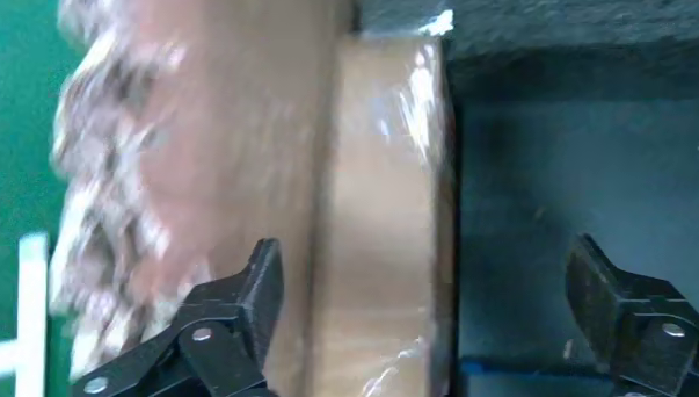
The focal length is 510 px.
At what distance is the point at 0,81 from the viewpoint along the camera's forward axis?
407 millimetres

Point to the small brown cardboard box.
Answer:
[386, 216]

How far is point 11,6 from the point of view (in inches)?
15.89

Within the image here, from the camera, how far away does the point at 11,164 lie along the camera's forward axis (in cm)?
40.6

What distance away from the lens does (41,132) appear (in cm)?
39.7
